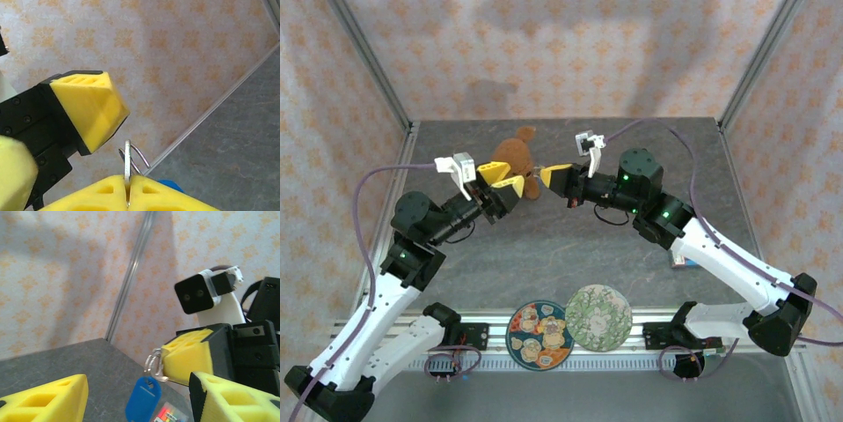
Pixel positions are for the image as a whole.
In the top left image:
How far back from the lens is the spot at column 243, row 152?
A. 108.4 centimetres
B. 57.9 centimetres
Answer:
B.
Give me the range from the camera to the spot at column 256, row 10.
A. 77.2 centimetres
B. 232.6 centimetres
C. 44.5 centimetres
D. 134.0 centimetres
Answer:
A.
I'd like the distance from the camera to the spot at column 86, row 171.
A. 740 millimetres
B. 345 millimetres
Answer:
A.
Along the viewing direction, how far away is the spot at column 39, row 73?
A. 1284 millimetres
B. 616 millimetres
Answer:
B.
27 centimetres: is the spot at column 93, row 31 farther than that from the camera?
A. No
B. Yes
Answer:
B.
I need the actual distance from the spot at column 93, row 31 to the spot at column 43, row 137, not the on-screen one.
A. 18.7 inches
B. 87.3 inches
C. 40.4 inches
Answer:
A.
